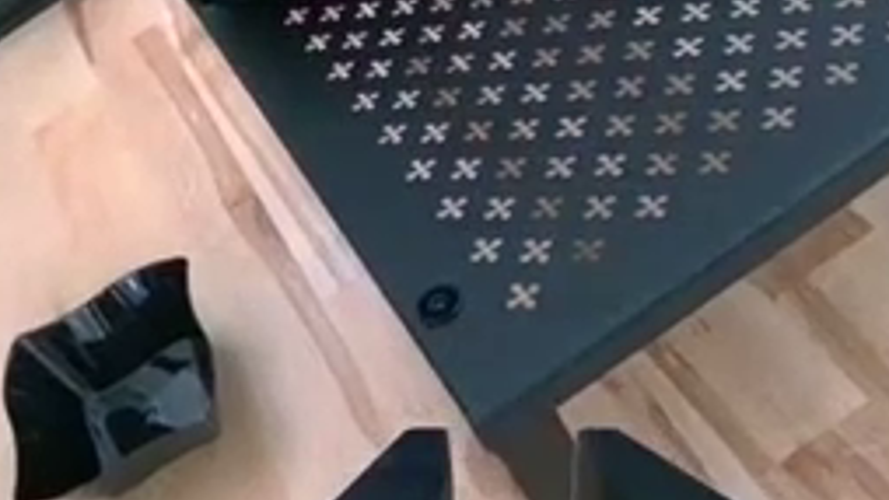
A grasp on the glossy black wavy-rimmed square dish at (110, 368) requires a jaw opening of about 8.0cm.
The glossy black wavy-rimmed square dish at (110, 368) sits 44.9cm from the camera.
